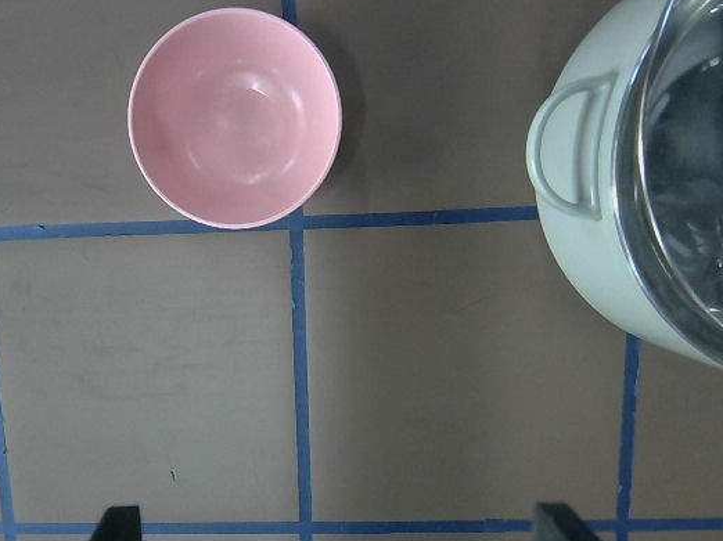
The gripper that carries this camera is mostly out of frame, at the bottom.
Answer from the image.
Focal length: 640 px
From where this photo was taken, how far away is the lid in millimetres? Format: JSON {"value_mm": 408}
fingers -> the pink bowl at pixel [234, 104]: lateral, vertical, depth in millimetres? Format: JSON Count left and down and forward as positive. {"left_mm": 46, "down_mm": -155, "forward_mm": 299}
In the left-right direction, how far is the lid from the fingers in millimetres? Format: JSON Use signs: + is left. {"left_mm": -234}
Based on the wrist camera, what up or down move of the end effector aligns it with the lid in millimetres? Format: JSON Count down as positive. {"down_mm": -111}
